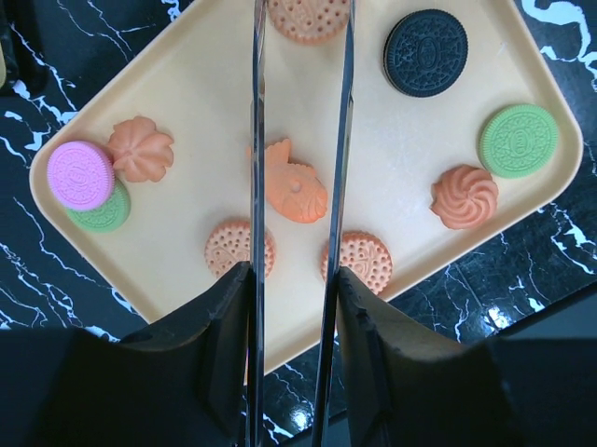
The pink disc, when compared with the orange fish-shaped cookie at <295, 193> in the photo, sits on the left.
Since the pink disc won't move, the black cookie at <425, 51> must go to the left in the image to meet it.
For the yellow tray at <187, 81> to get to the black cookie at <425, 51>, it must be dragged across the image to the right.
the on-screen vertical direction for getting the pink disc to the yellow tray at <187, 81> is up
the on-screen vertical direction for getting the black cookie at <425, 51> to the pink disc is down
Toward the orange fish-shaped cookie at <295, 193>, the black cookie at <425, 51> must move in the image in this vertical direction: down.
